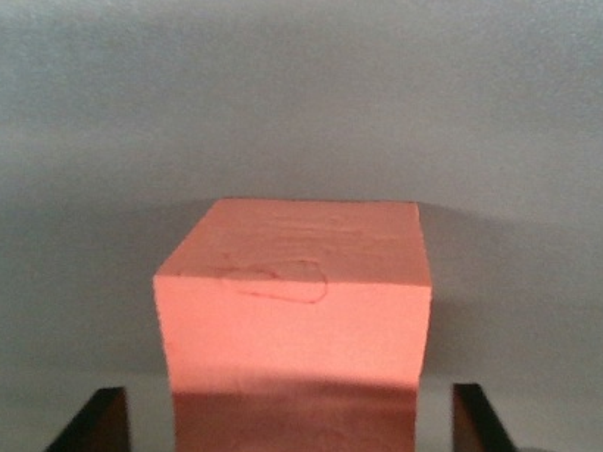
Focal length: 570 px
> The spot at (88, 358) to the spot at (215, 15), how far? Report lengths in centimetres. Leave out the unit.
13.5
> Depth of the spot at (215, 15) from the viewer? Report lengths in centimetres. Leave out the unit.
16.9
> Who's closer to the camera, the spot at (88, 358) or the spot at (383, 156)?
spot at (383, 156)
